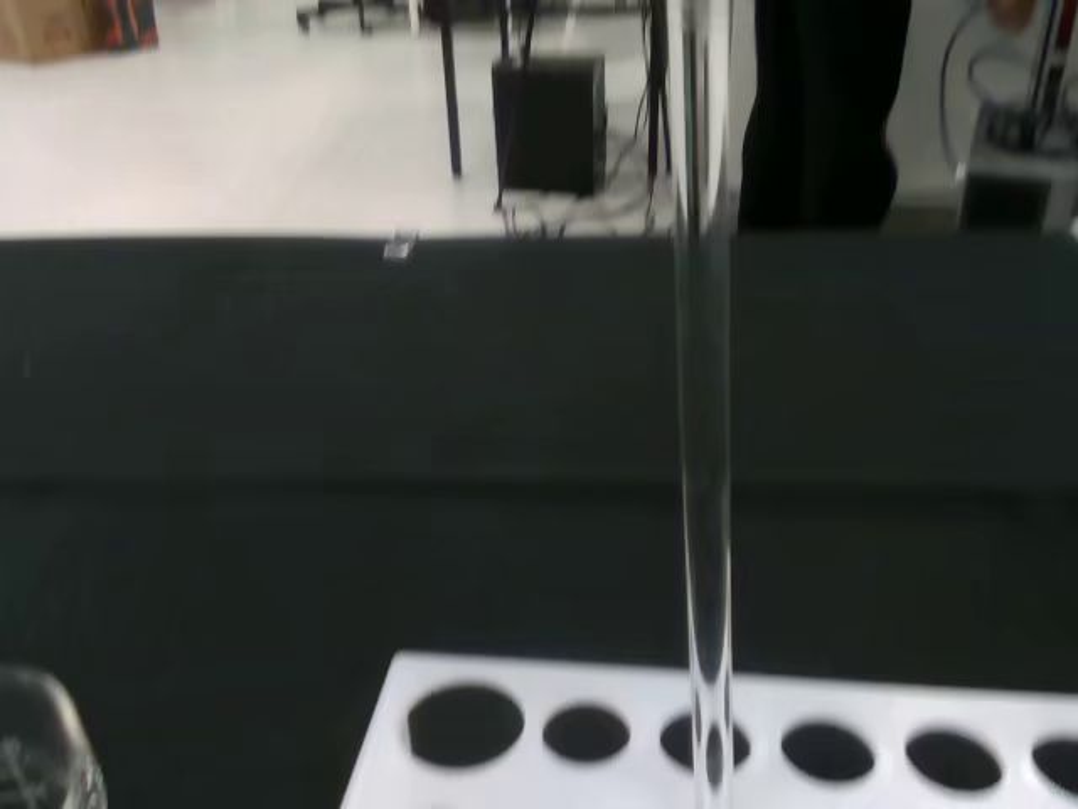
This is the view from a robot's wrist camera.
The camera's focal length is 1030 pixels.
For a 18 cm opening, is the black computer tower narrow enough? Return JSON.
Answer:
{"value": false}
